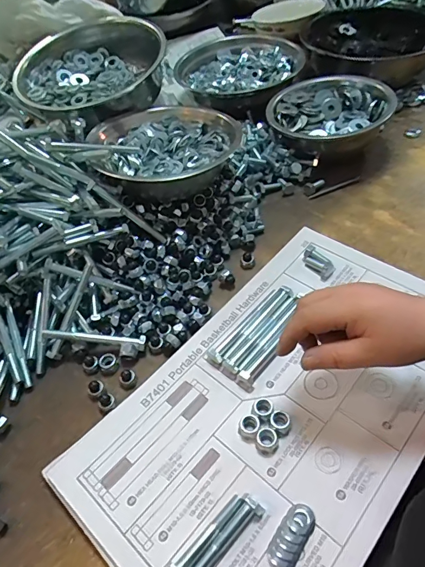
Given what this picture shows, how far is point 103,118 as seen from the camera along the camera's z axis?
568 millimetres

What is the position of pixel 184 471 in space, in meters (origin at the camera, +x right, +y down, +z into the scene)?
(-0.023, 0.156, 0.339)

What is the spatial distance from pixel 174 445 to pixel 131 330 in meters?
0.14

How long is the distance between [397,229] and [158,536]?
1.400ft

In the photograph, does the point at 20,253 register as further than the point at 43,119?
No

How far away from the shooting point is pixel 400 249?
0.49m

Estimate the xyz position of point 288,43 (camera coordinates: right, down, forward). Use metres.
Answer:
(0.140, -0.440, 0.746)

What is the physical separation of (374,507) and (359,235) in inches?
12.29

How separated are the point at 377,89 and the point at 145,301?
0.47m

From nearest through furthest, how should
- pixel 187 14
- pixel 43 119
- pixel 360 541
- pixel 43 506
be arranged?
pixel 360 541 < pixel 43 506 < pixel 43 119 < pixel 187 14

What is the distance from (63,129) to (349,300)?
39.7 centimetres

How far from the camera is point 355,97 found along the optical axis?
607 millimetres

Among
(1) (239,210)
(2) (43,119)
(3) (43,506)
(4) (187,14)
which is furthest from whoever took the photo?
(4) (187,14)

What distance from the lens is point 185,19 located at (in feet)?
3.19

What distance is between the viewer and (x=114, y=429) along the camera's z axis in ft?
1.21

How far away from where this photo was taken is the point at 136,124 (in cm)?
54.8

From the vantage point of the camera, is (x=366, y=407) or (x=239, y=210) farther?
(x=239, y=210)

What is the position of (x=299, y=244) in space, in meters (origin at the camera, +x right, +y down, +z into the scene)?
(0.105, -0.047, 0.491)

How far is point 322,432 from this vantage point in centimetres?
34.7

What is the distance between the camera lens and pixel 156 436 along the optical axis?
36.0 cm

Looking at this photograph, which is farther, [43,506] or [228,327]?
[228,327]

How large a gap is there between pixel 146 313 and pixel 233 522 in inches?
9.00

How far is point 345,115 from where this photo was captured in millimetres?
598
